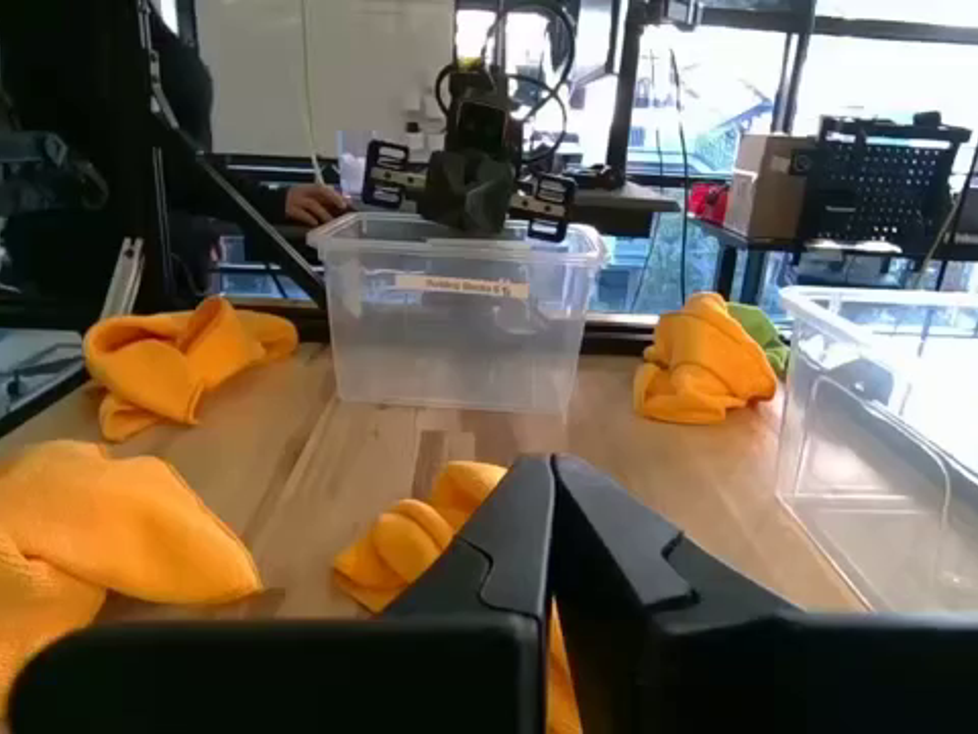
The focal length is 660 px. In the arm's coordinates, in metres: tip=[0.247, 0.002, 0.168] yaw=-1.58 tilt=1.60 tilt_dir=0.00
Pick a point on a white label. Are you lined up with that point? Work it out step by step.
White label: at (428, 284)
Going straight down, the gripper lands: below the image
Gap right in the image ≈ -0.062 m
Gap up in the image ≈ 0.438 m
Image right, in the arm's axes = (cos(yaw), sin(yaw)) = (cos(-1.58), sin(-1.58)) = (-0.009, -1.000)
Image up, in the arm's axes = (-sin(yaw), cos(yaw)) = (1.000, -0.009)
Move = gap right · image right + gap up · image up = -0.062 · (-0.009, -1.000) + 0.438 · (1.000, -0.009) = (0.439, 0.058) m
Target = tip + move = (0.247, 0.002) + (0.439, 0.058) = (0.686, 0.060) m
Distance to move = √(0.439² + 0.058²) = 0.443 m
Lined up (within 0.02 m)? 0.443 ≥ 0.02, so no
